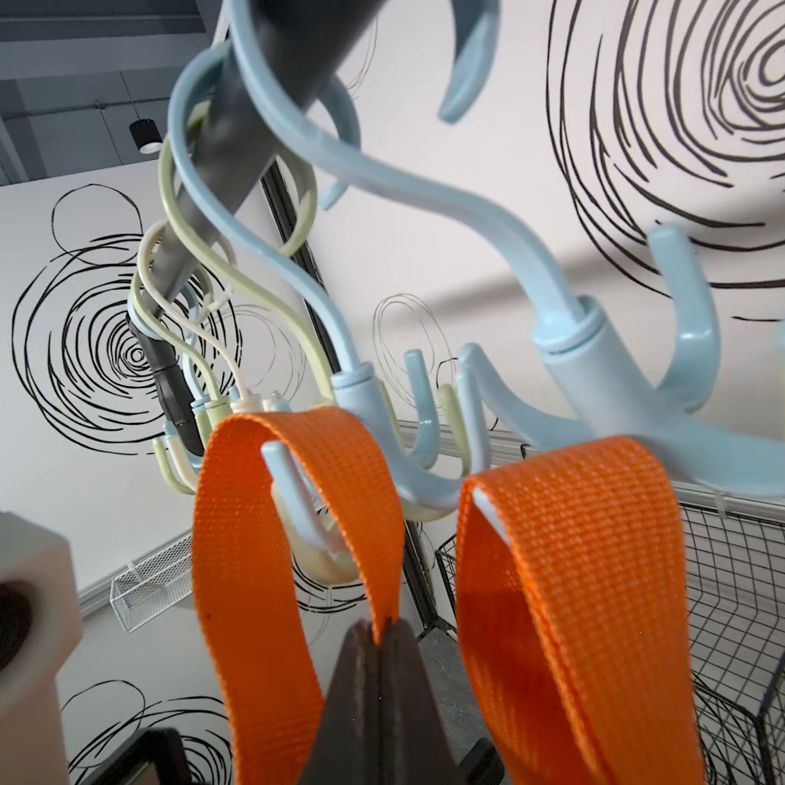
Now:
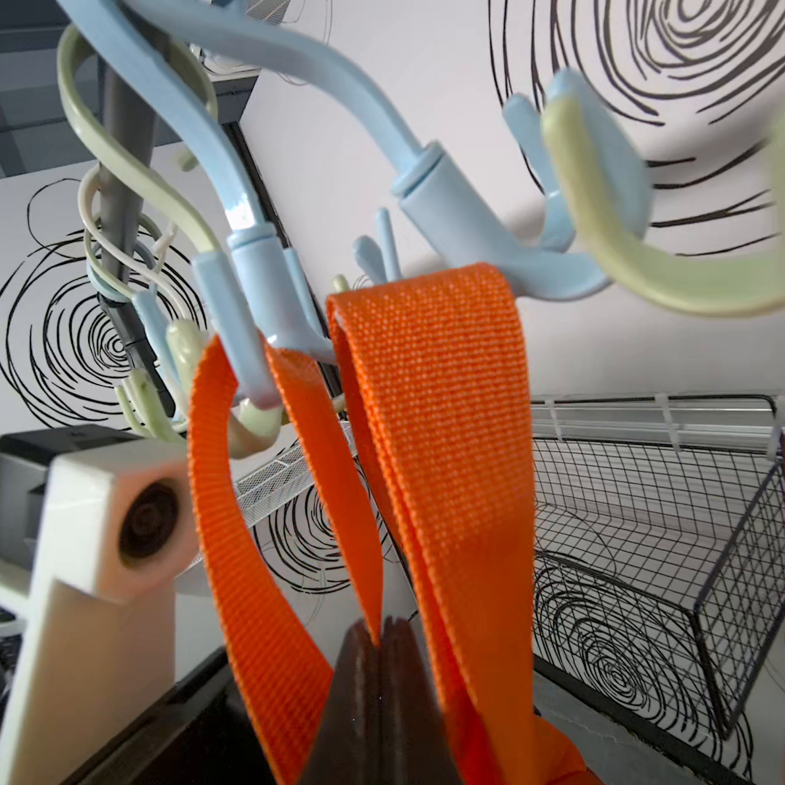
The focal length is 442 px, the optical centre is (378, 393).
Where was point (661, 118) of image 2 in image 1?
[730, 180]
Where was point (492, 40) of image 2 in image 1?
[550, 83]
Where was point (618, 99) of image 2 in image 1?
[684, 156]
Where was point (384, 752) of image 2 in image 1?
on the gripper
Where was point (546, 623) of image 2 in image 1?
hidden
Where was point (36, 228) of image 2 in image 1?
[60, 232]
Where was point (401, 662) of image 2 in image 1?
on the gripper
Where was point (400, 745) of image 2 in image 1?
on the gripper
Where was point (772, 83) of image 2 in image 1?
out of view
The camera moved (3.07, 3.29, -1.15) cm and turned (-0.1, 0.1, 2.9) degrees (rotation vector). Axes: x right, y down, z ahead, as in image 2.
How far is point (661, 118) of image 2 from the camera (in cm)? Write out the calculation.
Same point in image 1: (730, 180)
Lens distortion: small, but non-square pixels can throw off triangulation
Depth ~ 30.4 cm
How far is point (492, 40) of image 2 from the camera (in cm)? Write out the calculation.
Same point in image 1: (550, 83)
Lens distortion: small, but non-square pixels can throw off triangulation
Depth ~ 36.9 cm
